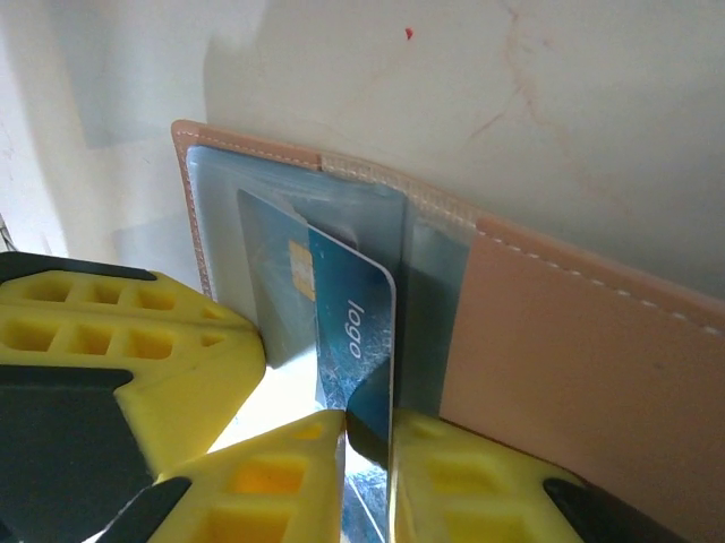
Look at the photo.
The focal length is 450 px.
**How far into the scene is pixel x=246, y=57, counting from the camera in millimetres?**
104 mm

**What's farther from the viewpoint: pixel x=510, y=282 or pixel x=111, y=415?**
Pixel x=111, y=415

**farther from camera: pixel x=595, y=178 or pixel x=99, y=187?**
Pixel x=99, y=187

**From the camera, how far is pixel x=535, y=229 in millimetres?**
69 mm

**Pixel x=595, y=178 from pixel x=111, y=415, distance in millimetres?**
100 mm

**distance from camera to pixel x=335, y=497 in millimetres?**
78 mm

